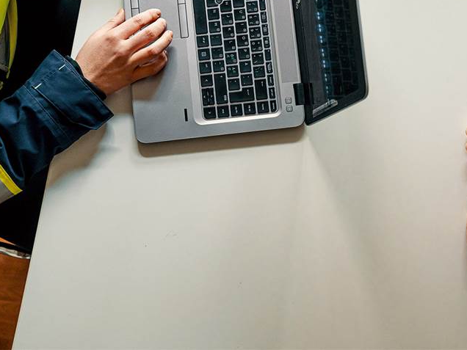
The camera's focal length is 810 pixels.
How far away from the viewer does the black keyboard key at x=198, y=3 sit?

It's about 44.2 inches away.

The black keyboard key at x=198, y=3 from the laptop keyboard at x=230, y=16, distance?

1.9 inches or so.

